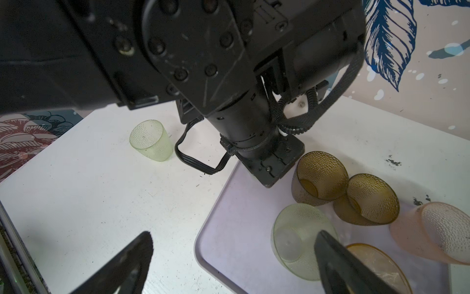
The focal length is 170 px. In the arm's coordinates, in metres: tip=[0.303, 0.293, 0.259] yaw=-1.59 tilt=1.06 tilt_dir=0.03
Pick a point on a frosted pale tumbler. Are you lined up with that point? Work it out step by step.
Frosted pale tumbler: pixel (300, 236)
Going straight down, the gripper lands at: (245, 254)
Gap right in the picture ~ 0.073 m
Gap up in the picture ~ 0.012 m
Picture right, in the arm's axes = (cos(yaw), sin(yaw)) = (cos(-1.59), sin(-1.59)) = (-0.019, -1.000)
Picture up, in the arm's axes = (-sin(yaw), cos(yaw)) = (1.000, -0.019)
Move = gap right * picture right + gap up * picture up = 0.073 * (-0.019, -1.000) + 0.012 * (1.000, -0.019) = (0.011, -0.073) m
Target = tip + move = (0.303, 0.293) + (0.011, -0.073) = (0.314, 0.220) m
Distance to move = sqrt(0.011**2 + (-0.073)**2) = 0.074 m
Lined up (within 0.02 m)? 0.074 >= 0.02, so no
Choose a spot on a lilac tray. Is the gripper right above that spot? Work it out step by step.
Lilac tray: pixel (241, 223)
Going straight down, the gripper lands at: (245, 254)
Gap right in the picture ~ -0.004 m
Gap up in the picture ~ 0.047 m
Picture right, in the arm's axes = (cos(yaw), sin(yaw)) = (cos(-1.59), sin(-1.59)) = (-0.019, -1.000)
Picture up, in the arm's axes = (-sin(yaw), cos(yaw)) = (1.000, -0.019)
Move = gap right * picture right + gap up * picture up = -0.004 * (-0.019, -1.000) + 0.047 * (1.000, -0.019) = (0.047, 0.003) m
Target = tip + move = (0.303, 0.293) + (0.047, 0.003) = (0.350, 0.296) m
Distance to move = sqrt(0.047**2 + 0.003**2) = 0.047 m
Lined up (within 0.02 m)? 0.047 >= 0.02, so no
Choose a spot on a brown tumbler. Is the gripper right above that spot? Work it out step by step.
Brown tumbler: pixel (320, 178)
Going straight down, the gripper lands at: (245, 254)
Gap right in the picture ~ 0.151 m
Gap up in the picture ~ 0.112 m
Picture right, in the arm's axes = (cos(yaw), sin(yaw)) = (cos(-1.59), sin(-1.59)) = (-0.019, -1.000)
Picture up, in the arm's axes = (-sin(yaw), cos(yaw)) = (1.000, -0.019)
Move = gap right * picture right + gap up * picture up = 0.151 * (-0.019, -1.000) + 0.112 * (1.000, -0.019) = (0.109, -0.153) m
Target = tip + move = (0.303, 0.293) + (0.109, -0.153) = (0.412, 0.140) m
Distance to move = sqrt(0.109**2 + (-0.153)**2) = 0.188 m
Lined up (within 0.02 m)? 0.188 >= 0.02, so no
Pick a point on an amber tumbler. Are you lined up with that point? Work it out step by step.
Amber tumbler: pixel (376, 264)
Going straight down, the gripper lands at: (245, 254)
Gap right in the picture ~ 0.173 m
Gap up in the picture ~ -0.017 m
Picture right, in the arm's axes = (cos(yaw), sin(yaw)) = (cos(-1.59), sin(-1.59)) = (-0.019, -1.000)
Picture up, in the arm's axes = (-sin(yaw), cos(yaw)) = (1.000, -0.019)
Move = gap right * picture right + gap up * picture up = 0.173 * (-0.019, -1.000) + (-0.017) * (1.000, -0.019) = (-0.020, -0.173) m
Target = tip + move = (0.303, 0.293) + (-0.020, -0.173) = (0.283, 0.120) m
Distance to move = sqrt((-0.020)**2 + (-0.173)**2) = 0.174 m
Lined up (within 0.02 m)? 0.174 >= 0.02, so no
